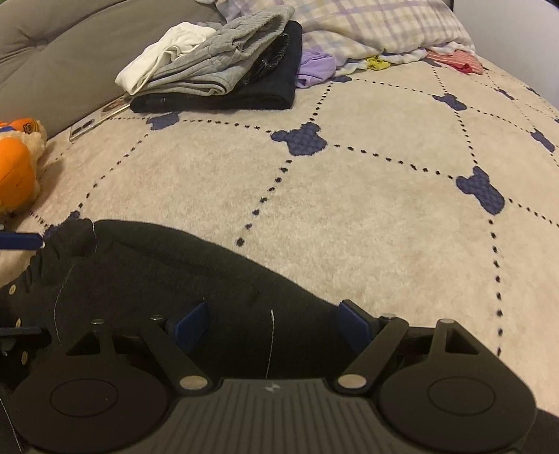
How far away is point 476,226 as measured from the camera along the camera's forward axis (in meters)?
0.191

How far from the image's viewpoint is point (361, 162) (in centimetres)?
24.9

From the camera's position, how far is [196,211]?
22.1cm

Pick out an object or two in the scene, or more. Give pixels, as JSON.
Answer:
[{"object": "orange plush toy", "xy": [12, 175]}]

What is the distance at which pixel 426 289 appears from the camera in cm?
16.1

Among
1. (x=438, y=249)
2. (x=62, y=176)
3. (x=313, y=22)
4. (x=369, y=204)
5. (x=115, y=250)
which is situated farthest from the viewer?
(x=313, y=22)

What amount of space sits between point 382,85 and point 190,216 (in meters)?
0.373

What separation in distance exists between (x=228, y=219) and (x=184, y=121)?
205 mm

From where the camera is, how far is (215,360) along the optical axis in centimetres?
11.1

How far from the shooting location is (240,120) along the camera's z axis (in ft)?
1.028

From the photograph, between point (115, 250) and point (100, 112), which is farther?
point (100, 112)

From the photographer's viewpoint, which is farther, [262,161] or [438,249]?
[262,161]

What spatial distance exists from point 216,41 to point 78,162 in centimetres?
25.7

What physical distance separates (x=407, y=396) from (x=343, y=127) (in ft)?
0.964

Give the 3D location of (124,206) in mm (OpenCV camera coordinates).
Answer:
(-153, -22, 234)

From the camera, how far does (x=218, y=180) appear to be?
0.244 meters

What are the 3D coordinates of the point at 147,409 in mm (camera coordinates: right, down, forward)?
(-28, 38, 42)

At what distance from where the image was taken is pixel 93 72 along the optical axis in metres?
0.383
